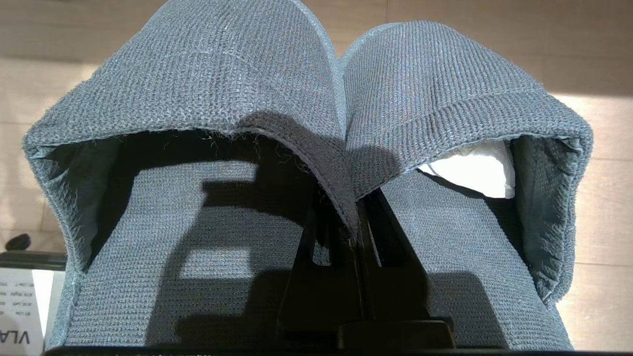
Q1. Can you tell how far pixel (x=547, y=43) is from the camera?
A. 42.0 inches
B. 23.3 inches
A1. B.

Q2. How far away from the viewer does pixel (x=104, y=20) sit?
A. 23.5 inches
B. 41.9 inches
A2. A.

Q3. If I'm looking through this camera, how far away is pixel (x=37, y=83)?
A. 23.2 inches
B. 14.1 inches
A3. A.

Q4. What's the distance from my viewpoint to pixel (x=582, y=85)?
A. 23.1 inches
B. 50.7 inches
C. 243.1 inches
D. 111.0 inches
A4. A.

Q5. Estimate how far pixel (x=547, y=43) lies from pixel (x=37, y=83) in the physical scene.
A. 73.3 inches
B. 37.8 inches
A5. B.

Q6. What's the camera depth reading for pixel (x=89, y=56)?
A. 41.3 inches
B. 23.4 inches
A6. B.

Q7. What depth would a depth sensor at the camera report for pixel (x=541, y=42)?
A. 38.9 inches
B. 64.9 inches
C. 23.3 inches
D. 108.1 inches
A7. C.

